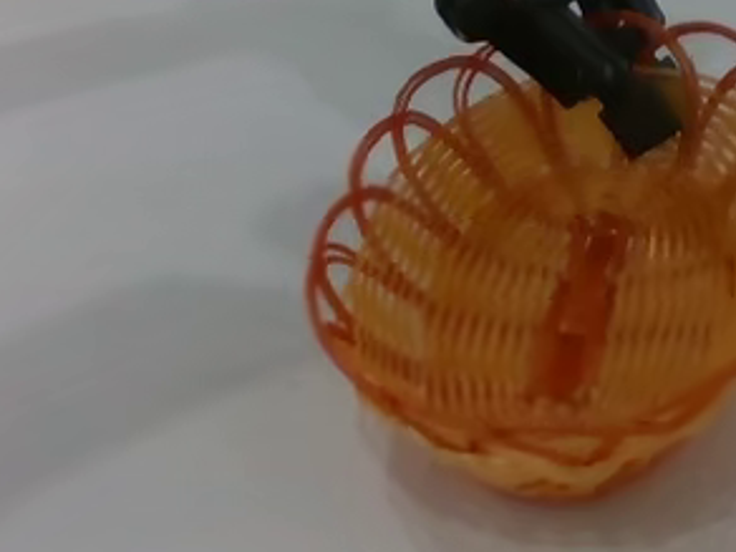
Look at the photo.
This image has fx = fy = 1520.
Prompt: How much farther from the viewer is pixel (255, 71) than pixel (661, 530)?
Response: 24.8 cm

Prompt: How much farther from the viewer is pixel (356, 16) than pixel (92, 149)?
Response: 9.9 cm

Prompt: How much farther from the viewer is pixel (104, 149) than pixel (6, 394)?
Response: 12.9 cm

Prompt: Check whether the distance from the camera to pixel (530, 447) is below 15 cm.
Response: No

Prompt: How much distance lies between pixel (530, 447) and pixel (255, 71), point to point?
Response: 29.0 cm

